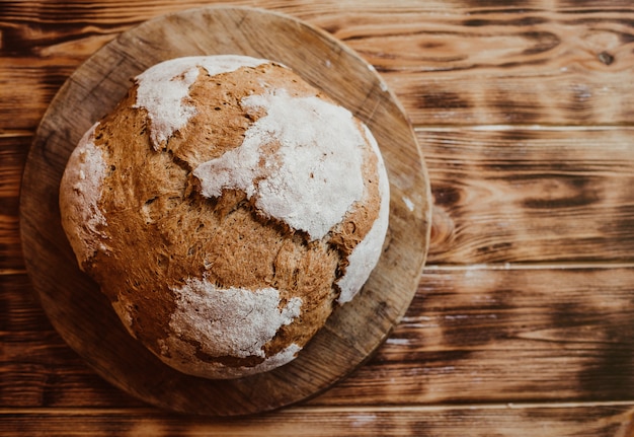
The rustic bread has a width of 235 millimeters.
